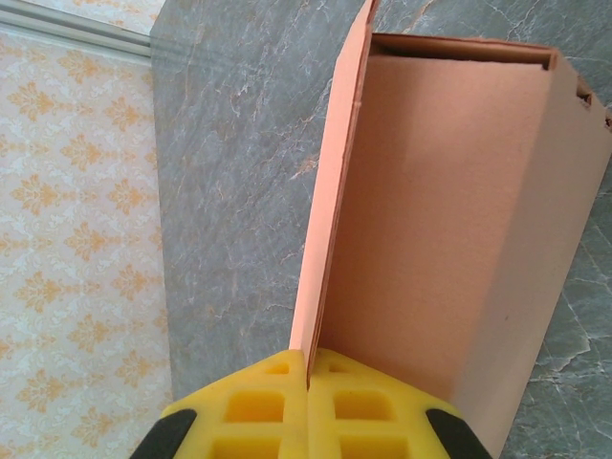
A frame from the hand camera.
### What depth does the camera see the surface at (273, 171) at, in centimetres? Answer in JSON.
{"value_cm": 31.2}

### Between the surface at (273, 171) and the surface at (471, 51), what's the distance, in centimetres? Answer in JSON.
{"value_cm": 24.2}

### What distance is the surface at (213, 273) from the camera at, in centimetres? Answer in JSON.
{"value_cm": 41.9}

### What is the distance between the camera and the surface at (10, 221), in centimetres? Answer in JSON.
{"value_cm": 52.2}

